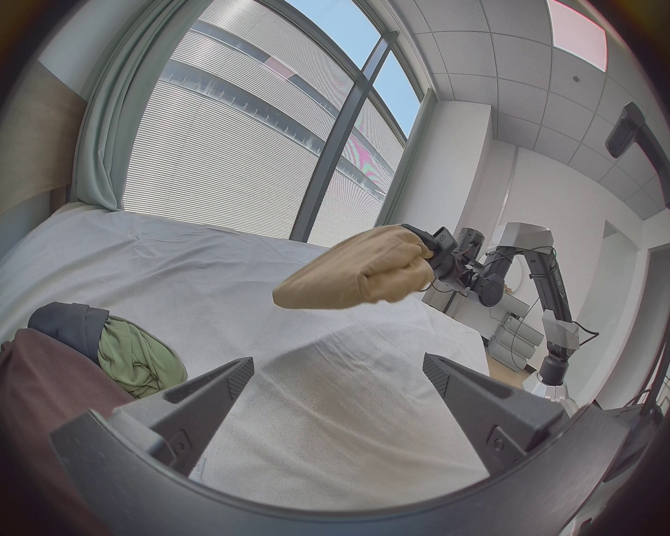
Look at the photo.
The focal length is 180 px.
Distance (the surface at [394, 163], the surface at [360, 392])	2402 millimeters
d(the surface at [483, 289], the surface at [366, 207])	1823 millimeters
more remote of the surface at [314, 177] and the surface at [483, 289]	The surface at [314, 177]
